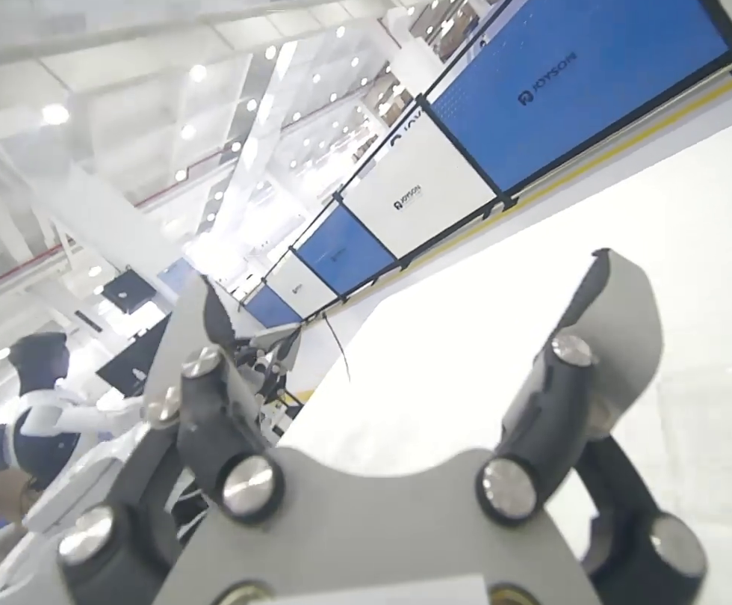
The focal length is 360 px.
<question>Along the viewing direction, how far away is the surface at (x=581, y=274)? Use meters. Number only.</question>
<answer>0.38</answer>
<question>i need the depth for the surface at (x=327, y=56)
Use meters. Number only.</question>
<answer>6.79</answer>
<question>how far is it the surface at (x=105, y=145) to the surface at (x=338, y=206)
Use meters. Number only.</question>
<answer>4.78</answer>
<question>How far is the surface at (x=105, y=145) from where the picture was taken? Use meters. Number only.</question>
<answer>5.55</answer>
